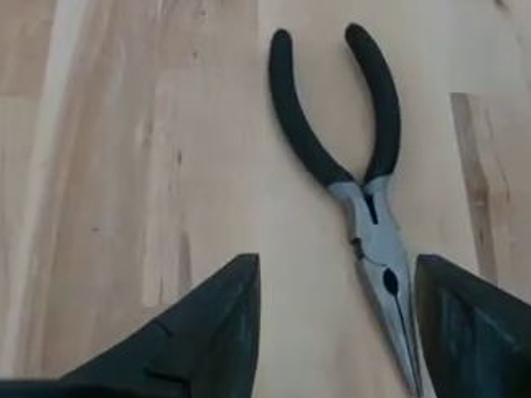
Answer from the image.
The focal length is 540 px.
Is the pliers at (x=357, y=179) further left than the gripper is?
No.
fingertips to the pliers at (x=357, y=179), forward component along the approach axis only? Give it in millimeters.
About 115 mm.
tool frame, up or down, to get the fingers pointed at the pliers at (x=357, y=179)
Down.
